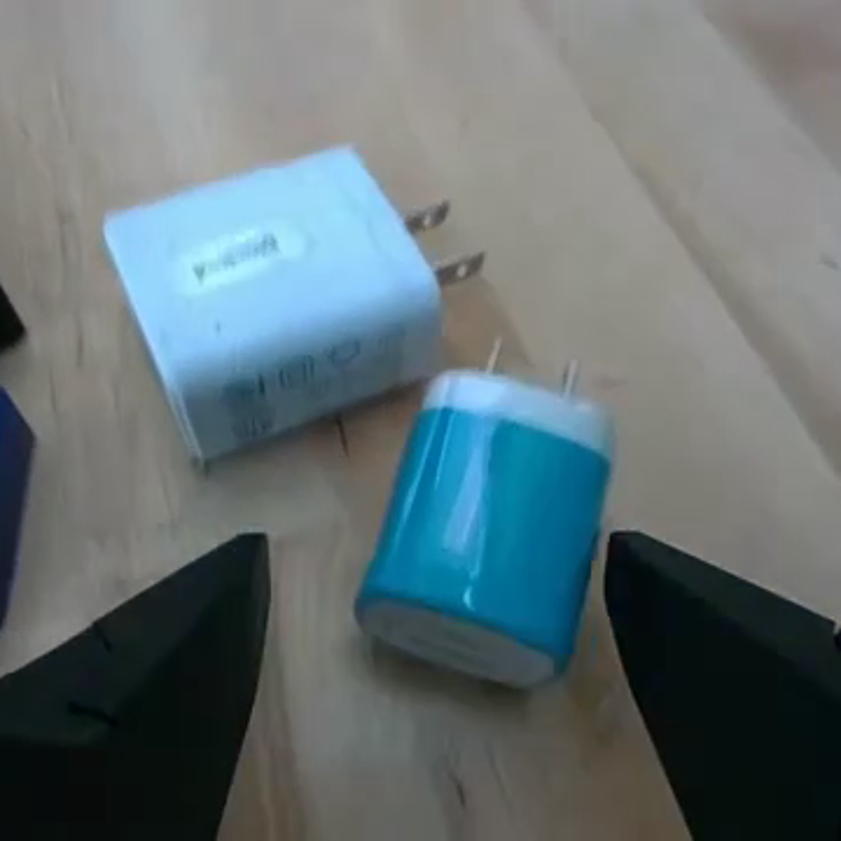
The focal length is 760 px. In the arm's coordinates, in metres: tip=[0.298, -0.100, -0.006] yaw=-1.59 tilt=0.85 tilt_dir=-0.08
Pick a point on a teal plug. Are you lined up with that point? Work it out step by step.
Teal plug: at (489, 526)
Spot straight below the gripper: (443, 560)
Offset right in the picture ≈ 0.003 m
Offset up in the picture ≈ -0.002 m
Picture right, in the arm's axes = (cos(yaw), sin(yaw)) = (cos(-1.59), sin(-1.59)) = (-0.019, -1.000)
Picture up, in the arm's axes = (-sin(yaw), cos(yaw)) = (1.000, -0.019)
Move = offset right · picture right + offset up · picture up = 0.003 · (-0.019, -1.000) + (-0.002) · (1.000, -0.019) = (-0.002, -0.003) m
Goal = tip + move = (0.298, -0.100) + (-0.002, -0.003) = (0.296, -0.103) m
Length of the move = √((-0.002)² + (-0.003)²) = 0.004 m
Lined up (within 0.02 m)? 0.004 < 0.02, so yes
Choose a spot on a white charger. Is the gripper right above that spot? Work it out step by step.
White charger: at (274, 297)
Spot straight below the gripper: (443, 560)
Offset right in the picture ≈ -0.026 m
Offset up in the picture ≈ 0.032 m
Picture right, in the arm's axes = (cos(yaw), sin(yaw)) = (cos(-1.59), sin(-1.59)) = (-0.019, -1.000)
Picture up, in the arm's axes = (-sin(yaw), cos(yaw)) = (1.000, -0.019)
Move = offset right · picture right + offset up · picture up = -0.026 · (-0.019, -1.000) + 0.032 · (1.000, -0.019) = (0.032, 0.025) m
Goal = tip + move = (0.298, -0.100) + (0.032, 0.025) = (0.330, -0.075) m
Length of the move = √(0.032² + 0.025²) = 0.041 m
Lined up (within 0.02 m)? 0.041 ≥ 0.02, so no
